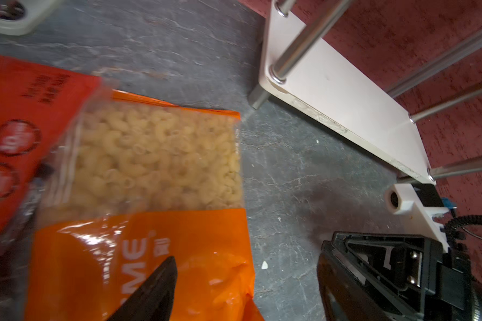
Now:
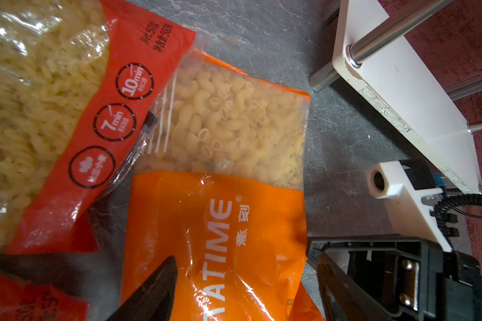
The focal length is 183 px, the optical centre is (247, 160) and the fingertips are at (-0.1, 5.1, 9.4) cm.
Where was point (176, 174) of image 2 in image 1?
[77, 223]
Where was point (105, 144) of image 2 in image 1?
out of view
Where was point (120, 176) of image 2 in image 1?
[9, 236]
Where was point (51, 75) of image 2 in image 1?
out of view
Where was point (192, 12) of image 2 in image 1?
[113, 55]
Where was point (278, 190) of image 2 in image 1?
[208, 213]
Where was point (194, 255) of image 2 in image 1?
[107, 303]
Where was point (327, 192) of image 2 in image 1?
[277, 204]
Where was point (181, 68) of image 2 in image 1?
[87, 113]
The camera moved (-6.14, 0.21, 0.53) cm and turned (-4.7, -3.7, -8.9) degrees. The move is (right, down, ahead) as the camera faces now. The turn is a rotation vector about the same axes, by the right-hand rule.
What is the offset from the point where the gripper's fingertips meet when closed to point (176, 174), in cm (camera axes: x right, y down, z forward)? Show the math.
Same point in image 1: (77, 223)
Lens distortion: small
Corrected for the turn = (77, 223) rotated by (4.7, 3.7, 8.9) degrees = (95, 180)
Parallax in x = 95 - 176 = -81 px
Pixels from centre = 95 - 247 = -152 px
Depth = (focal length * move right - pixels from centre * move ahead) / parallax = (183 * (-6.14) - (-152) * 0.53) / (-81) = (-1123.62 - (-80.56)) / (-81) = -1043.06 / (-81) = 12.9 cm
Right of the camera = (x - centre x) * depth / focal length = (176 - 247) * 12.9 / 183 = -5.0 cm
Down from the camera = (y - centre y) * depth / focal length = (174 - 160) * 12.9 / 183 = 1.0 cm
Offset = (right, down, depth) - fingertips = (-5.0, 1.0, 12.9) - (-0.1, 5.1, 9.4) = (-4.9, -4.1, 3.5) cm
Is that point where the fingertips would close? no
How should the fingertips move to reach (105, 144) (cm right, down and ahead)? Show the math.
Same point in image 1: out of view, so can't triangulate
Depth ~ 10.6 cm
Right of the camera = (x - centre x) * depth / focal length = (105 - 247) * 10.6 / 183 = -8.2 cm
Down from the camera = (y - centre y) * depth / focal length = (144 - 160) * 10.6 / 183 = -0.9 cm
Offset = (right, down, depth) - fingertips = (-8.2, -0.9, 10.6) - (-0.1, 5.1, 9.4) = (-8.1, -6.0, 1.2) cm
Is that point where the fingertips would close? no
